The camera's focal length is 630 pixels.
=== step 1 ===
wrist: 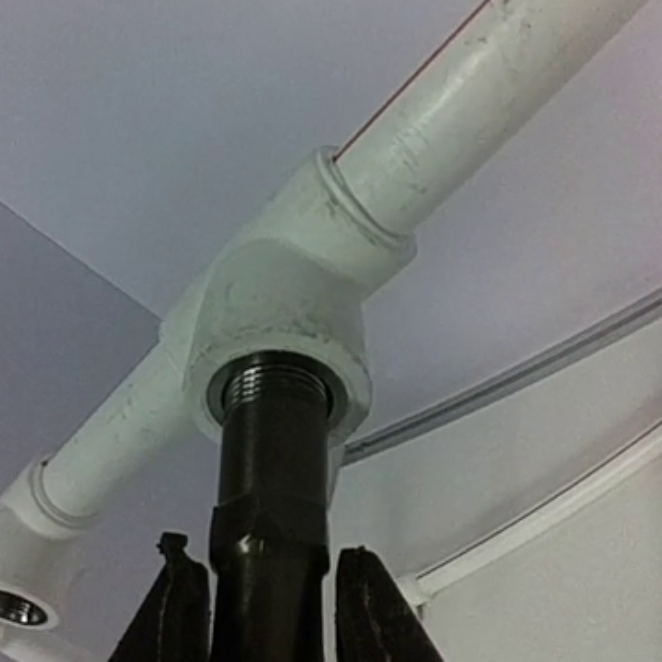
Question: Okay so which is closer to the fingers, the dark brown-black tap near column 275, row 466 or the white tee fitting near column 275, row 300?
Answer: Of the dark brown-black tap near column 275, row 466 and the white tee fitting near column 275, row 300, the one with less distance to the fingertips is the dark brown-black tap.

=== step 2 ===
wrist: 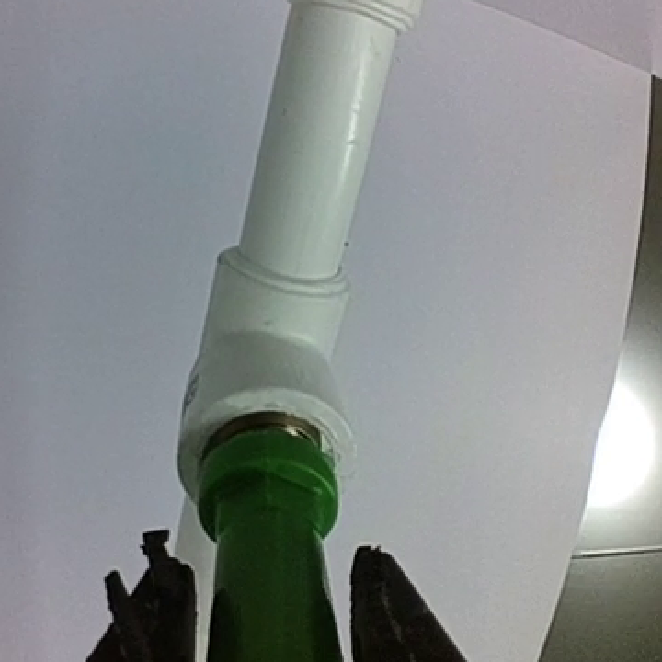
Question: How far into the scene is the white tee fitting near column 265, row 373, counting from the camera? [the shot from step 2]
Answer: Relative to the camera, the white tee fitting near column 265, row 373 sits at a depth of 5.2 inches.

